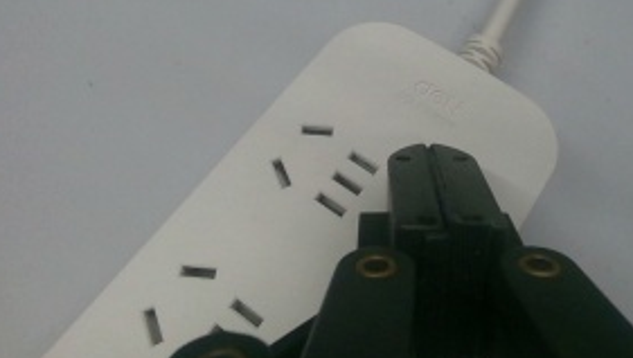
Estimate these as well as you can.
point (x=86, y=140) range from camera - 163 mm
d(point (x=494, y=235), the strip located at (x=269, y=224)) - 60 mm
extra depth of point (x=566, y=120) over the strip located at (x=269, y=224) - 35 mm
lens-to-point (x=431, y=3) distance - 174 mm
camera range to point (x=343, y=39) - 140 mm
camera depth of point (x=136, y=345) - 112 mm
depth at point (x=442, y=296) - 75 mm
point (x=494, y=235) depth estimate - 73 mm
